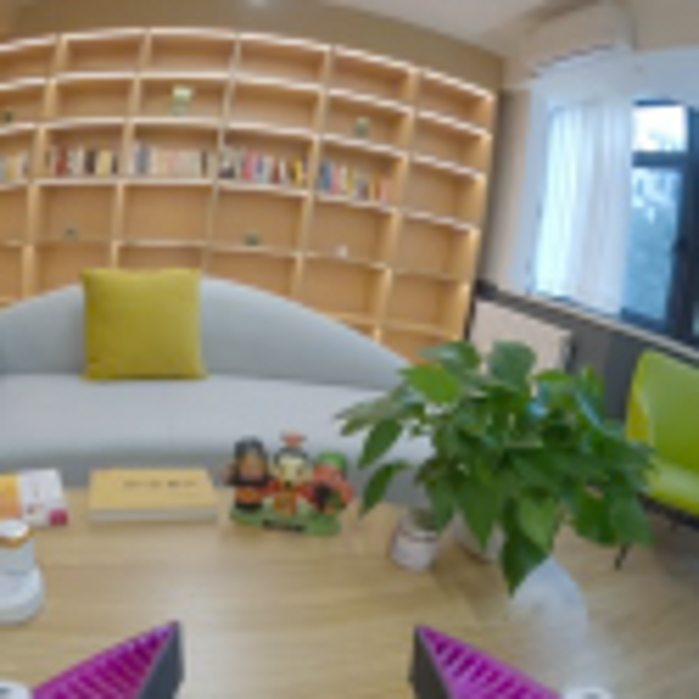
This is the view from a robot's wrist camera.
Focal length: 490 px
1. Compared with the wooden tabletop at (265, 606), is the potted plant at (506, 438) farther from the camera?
Yep.
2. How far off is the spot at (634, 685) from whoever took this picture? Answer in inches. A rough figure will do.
It's 39 inches away.
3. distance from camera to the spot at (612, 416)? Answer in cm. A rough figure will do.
The camera is 219 centimeters from the spot at (612, 416).
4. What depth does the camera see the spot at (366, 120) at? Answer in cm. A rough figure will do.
291 centimeters or so.
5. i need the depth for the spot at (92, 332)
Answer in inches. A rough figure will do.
About 54 inches.
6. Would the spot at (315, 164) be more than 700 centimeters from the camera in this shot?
Nope.
